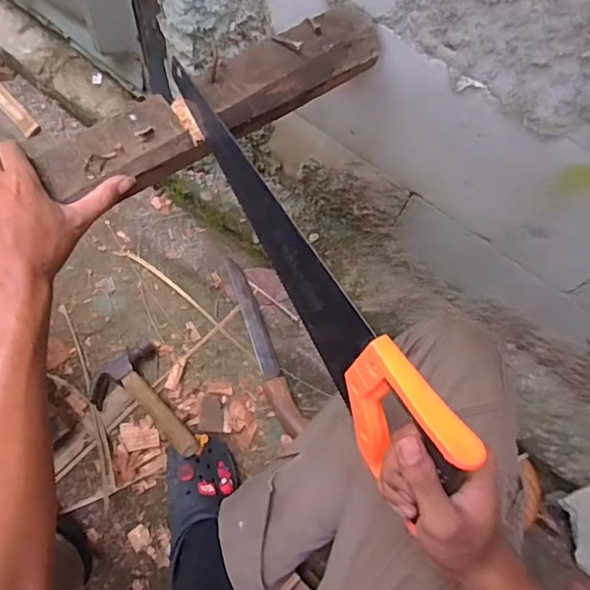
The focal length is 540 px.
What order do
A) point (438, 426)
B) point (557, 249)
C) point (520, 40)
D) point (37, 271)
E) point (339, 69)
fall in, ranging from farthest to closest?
1. point (557, 249)
2. point (339, 69)
3. point (520, 40)
4. point (37, 271)
5. point (438, 426)

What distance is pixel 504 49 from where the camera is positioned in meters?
0.498

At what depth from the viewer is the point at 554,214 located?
61.5 cm

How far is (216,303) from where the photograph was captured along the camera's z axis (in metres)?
0.913

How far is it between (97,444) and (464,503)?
1.956 ft

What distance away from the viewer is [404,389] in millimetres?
360

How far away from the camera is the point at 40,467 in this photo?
1.089 ft

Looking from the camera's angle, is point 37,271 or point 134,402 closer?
point 37,271

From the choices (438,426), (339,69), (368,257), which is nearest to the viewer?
(438,426)

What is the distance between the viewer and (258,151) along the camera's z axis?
2.864 ft

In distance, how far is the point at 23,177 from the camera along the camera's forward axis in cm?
40.1

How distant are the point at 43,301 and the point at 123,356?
45.1 centimetres

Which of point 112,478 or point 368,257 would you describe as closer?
point 112,478

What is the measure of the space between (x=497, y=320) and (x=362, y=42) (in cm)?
46.1

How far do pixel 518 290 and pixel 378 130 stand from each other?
0.284 metres

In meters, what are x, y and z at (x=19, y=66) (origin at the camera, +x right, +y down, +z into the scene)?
(-0.545, -0.450, 1.018)

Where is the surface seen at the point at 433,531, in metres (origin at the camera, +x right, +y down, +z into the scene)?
(0.087, 0.151, 0.351)

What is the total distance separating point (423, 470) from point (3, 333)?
30.0 cm

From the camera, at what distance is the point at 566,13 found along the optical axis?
44.3 centimetres

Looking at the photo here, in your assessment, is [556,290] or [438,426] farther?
[556,290]

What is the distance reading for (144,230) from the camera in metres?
0.958

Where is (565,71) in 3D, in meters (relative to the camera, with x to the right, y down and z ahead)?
(0.228, -0.190, 0.480)

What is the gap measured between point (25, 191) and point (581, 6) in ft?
1.474
